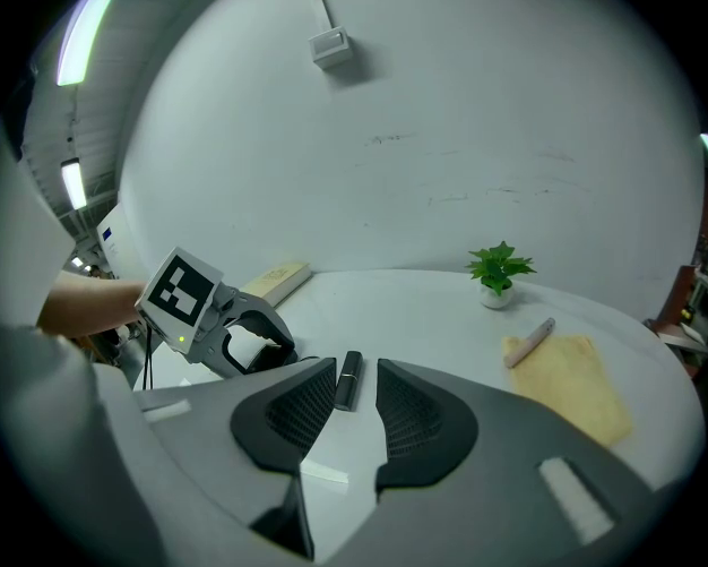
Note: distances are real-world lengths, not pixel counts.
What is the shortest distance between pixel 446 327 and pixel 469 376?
0.087 metres

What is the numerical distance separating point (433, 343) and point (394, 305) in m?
0.113

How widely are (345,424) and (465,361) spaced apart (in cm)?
16.4

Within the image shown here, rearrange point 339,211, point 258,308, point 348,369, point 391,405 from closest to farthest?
point 391,405
point 348,369
point 258,308
point 339,211

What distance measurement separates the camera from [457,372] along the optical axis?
0.579 ft

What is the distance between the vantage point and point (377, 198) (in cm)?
37.7

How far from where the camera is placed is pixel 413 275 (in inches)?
15.71

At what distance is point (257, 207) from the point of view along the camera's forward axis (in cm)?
48.1

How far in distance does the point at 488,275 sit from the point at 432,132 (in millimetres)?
312

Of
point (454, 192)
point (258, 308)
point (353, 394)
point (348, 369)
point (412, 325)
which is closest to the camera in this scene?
point (353, 394)

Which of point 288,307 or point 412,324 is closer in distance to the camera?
point 412,324

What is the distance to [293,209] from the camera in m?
0.453

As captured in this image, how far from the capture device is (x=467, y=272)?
390 mm

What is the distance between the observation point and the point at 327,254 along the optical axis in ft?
1.621

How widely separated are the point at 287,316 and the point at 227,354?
19.2cm

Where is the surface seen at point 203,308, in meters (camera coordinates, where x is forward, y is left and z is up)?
(0.140, 0.153, -0.026)

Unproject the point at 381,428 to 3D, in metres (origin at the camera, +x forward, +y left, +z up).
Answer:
(0.145, -0.028, -0.150)

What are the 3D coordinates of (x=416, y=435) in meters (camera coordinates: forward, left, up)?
(0.065, -0.030, -0.074)

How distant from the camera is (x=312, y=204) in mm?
428

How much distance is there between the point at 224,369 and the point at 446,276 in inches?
17.07

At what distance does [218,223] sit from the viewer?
0.568 metres

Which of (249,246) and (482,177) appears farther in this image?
(249,246)

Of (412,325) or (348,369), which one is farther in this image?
(412,325)
